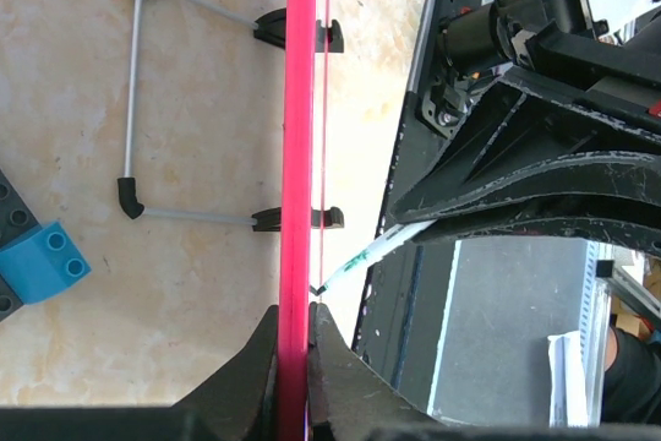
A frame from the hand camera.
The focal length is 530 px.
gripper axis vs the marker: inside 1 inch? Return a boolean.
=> false
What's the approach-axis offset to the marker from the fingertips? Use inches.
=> 3.6 inches
